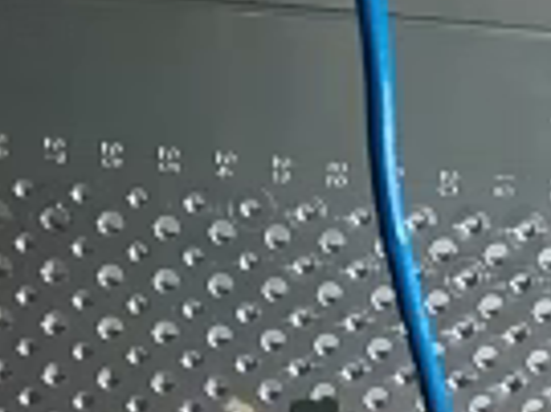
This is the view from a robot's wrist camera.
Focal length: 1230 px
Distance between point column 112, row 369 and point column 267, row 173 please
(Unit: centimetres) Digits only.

9.7

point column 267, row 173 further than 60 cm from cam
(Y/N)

N

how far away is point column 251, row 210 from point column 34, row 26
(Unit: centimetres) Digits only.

9.5

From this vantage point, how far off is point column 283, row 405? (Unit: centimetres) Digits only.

46.7

